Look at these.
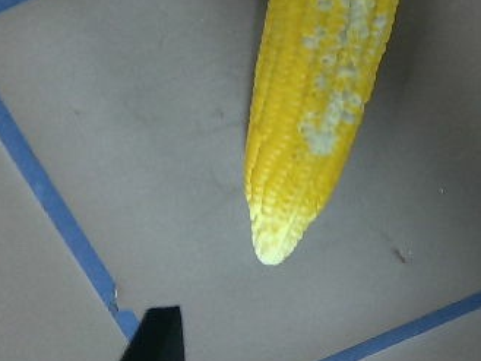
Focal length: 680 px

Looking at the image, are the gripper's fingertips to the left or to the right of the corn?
Right.

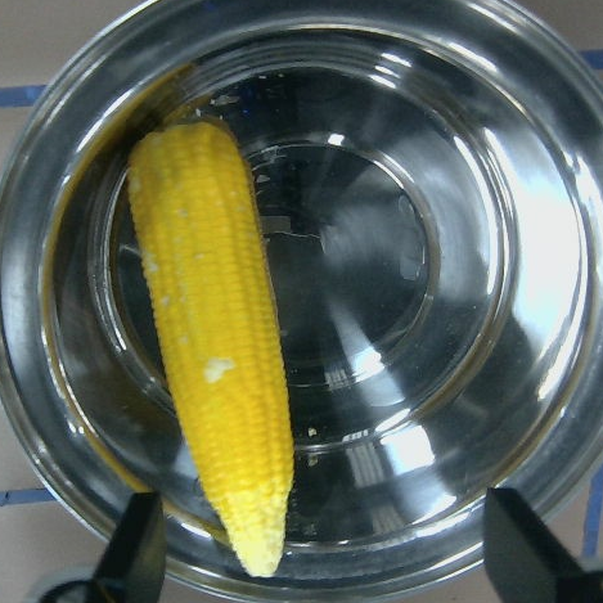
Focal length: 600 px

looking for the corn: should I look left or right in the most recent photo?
Left.

